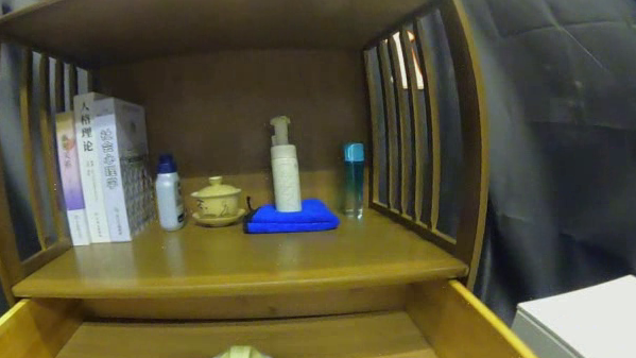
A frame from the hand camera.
How far from the camera would you say the spot at pixel (11, 242) is in centimetres?
The depth is 27.6 cm.
What's the straight distance from the bench located at (219, 265) over to the spot at pixel (432, 159) in centimetres?
Somewhere around 31.2 cm.
Not the pixel distance, the real one: how far is the spot at pixel (312, 183) from the open drawer located at (474, 342) in centimetres?
That's roughly 46.2 cm.
please estimate depth for the bench located at (219, 265)
In centimetres, please.
It's roughly 36.7 cm from the lens.
Give me the range from the camera to the spot at pixel (440, 199). In centimetres, please.
Somewhere near 47.3 cm.
What's the z-distance of the open drawer located at (474, 342) from the camera in centimetres?
Maybe 29.4 cm.
